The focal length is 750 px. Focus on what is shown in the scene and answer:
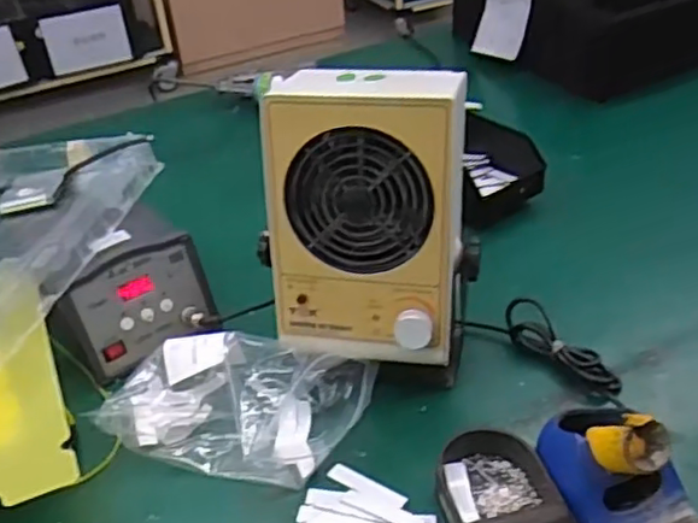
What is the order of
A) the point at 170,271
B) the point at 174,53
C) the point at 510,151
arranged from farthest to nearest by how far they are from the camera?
the point at 174,53
the point at 510,151
the point at 170,271

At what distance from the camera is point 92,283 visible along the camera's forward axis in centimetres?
64.9

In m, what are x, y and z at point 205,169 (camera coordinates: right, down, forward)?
(-0.238, -0.152, 1.248)

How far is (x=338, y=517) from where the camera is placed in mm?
525

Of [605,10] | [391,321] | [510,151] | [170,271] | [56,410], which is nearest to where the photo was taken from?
[56,410]

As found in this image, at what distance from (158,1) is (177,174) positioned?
1652mm

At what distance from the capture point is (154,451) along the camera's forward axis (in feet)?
1.92

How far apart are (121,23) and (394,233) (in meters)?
2.27

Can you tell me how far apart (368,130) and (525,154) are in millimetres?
342

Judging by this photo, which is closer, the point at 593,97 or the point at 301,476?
the point at 301,476

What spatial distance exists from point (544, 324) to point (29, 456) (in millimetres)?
413

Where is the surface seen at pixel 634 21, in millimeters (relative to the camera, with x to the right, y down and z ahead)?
(388, -326, 1040)

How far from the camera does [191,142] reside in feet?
4.08

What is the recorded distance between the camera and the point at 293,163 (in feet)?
1.82

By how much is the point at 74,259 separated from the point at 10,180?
0.723 ft

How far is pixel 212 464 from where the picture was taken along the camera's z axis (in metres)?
0.57

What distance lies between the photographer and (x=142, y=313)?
674mm

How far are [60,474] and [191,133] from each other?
84.4 centimetres

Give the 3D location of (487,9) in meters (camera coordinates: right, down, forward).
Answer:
(0.206, -0.375, 1.138)

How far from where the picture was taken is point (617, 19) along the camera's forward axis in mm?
1038

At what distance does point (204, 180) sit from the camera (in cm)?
125.2

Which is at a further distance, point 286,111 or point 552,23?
point 552,23

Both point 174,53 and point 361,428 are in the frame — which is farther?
point 174,53
